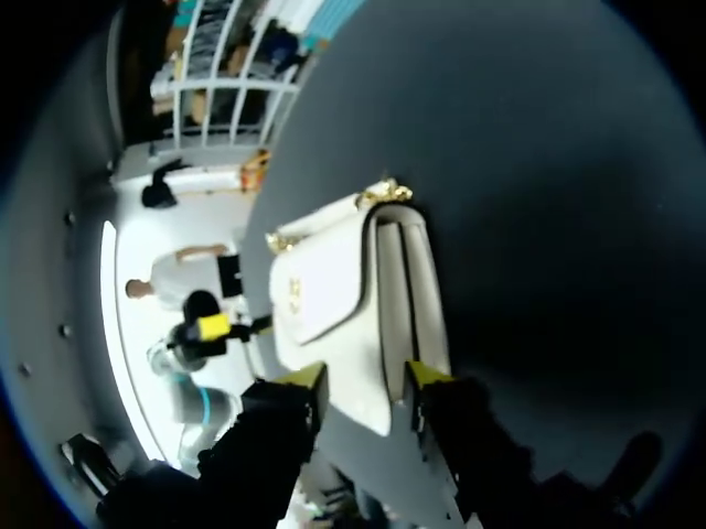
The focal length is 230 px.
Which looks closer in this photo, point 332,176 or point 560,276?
point 560,276

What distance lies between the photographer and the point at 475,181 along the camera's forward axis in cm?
11.1

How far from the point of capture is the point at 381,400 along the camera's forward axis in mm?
112

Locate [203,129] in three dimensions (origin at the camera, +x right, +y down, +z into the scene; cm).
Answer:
(-221.7, -200.0, 219.0)

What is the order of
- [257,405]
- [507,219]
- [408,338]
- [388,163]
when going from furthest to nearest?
[388,163] > [408,338] > [507,219] > [257,405]

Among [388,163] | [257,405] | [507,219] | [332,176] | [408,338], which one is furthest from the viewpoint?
[332,176]

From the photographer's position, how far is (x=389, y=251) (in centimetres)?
12.5

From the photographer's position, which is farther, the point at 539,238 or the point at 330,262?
the point at 330,262

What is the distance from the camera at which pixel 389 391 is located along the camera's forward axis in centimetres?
11.1

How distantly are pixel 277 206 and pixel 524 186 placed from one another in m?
0.392

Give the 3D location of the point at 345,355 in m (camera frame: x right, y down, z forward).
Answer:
(-0.011, 0.049, 0.136)

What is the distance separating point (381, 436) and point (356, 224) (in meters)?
0.237

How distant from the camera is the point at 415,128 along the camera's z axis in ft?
0.444

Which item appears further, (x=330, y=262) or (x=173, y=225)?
(x=173, y=225)

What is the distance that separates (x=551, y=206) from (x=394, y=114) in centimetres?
12.9

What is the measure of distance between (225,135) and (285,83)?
4.928 feet

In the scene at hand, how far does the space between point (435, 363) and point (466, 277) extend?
54mm

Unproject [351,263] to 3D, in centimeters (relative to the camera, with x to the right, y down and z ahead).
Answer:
(-0.7, -0.6, 12.2)

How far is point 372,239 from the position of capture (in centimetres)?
11.9

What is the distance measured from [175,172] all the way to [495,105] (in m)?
3.567

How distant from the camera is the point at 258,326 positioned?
33.2 centimetres

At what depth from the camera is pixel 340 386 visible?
146 millimetres

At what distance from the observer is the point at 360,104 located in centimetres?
17.4
